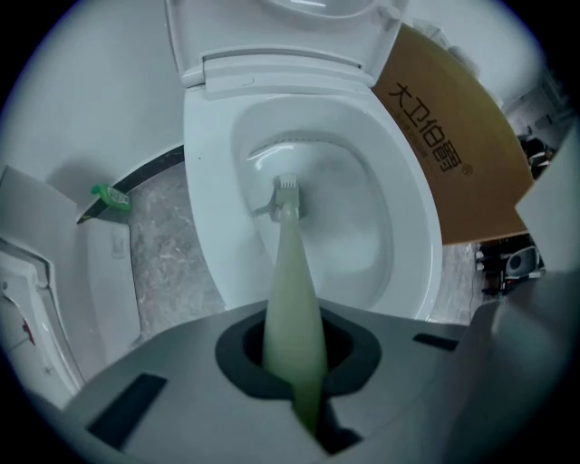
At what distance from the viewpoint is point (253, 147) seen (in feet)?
0.754

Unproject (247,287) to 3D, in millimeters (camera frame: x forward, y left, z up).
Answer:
(113, 37, -49)

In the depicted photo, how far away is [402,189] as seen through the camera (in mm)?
193

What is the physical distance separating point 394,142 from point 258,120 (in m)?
0.235

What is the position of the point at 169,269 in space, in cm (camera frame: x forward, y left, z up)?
(46.5, 51.4, -16.0)

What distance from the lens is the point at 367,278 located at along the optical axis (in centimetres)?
25.7

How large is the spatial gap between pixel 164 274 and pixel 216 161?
0.627m

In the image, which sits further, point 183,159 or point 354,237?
point 183,159

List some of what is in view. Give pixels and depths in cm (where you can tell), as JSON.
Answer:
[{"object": "toilet bowl", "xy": [207, 172], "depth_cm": 12.1}, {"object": "pale green toilet brush", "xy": [290, 273]}]

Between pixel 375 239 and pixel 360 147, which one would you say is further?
pixel 375 239

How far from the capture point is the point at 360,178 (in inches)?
11.56

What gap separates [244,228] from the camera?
0.120 metres

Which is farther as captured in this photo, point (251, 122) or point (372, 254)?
point (372, 254)

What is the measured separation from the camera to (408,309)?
0.473 feet

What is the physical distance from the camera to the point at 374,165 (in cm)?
23.7

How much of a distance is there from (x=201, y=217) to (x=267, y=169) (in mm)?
228

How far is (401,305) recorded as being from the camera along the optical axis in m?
0.158

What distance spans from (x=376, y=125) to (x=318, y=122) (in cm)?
11.0
